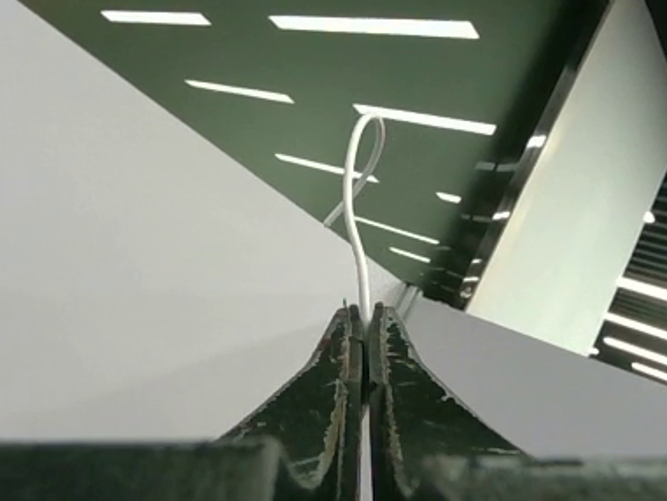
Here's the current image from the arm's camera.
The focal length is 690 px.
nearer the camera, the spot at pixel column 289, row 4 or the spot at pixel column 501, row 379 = spot at pixel column 501, row 379
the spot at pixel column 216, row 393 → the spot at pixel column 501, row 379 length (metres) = 0.43
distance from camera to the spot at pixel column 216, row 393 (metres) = 0.99
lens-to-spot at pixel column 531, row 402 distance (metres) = 0.99
